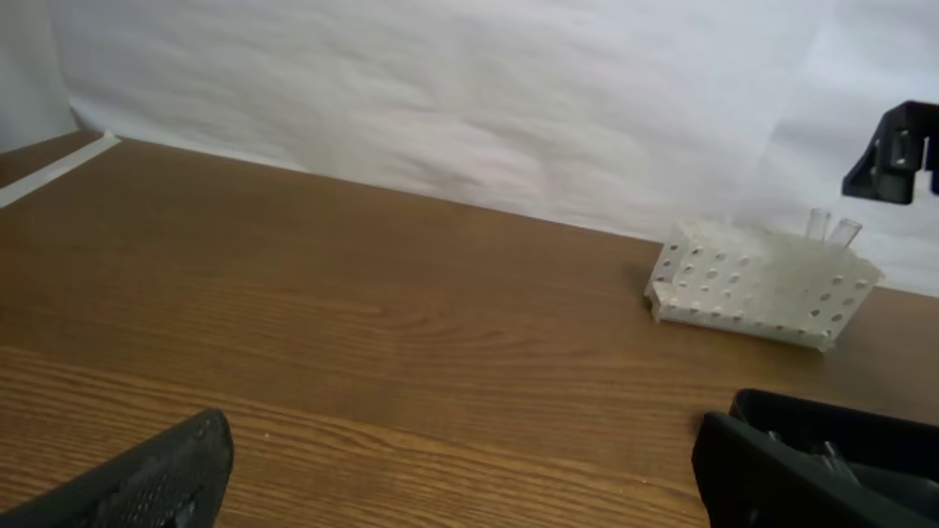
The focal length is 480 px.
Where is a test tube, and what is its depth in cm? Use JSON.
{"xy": [816, 217], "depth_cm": 59.7}
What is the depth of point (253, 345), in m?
0.358
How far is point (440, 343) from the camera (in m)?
0.393
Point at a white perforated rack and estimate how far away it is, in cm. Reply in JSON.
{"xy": [754, 280], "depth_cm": 45.1}
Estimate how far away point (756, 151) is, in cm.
57.0
